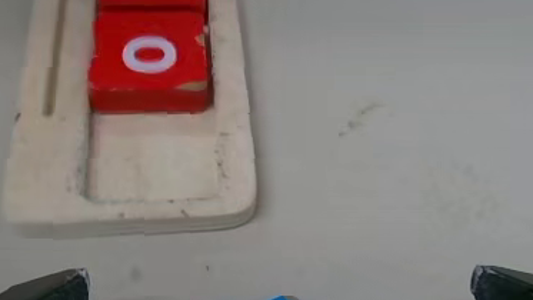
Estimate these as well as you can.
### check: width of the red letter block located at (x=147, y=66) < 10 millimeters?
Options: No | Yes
No

